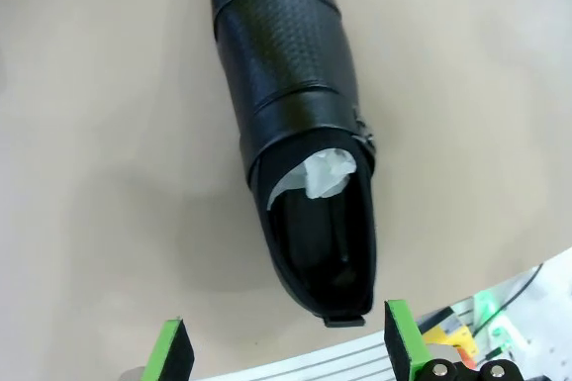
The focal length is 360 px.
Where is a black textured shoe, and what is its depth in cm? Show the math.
Position in the image: (280, 35)
Opposite edges: (244, 158), (367, 131)
Size in pixels = √((367 - 244)² + (158 - 131)²) = 126 px
Real size ≈ 6.8 cm
Distance = focal length × real size / size in pixels = 360 × 6.8 / 126 = 19.4 cm
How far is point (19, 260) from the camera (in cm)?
27.7
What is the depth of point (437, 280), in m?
0.320
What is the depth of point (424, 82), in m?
0.253
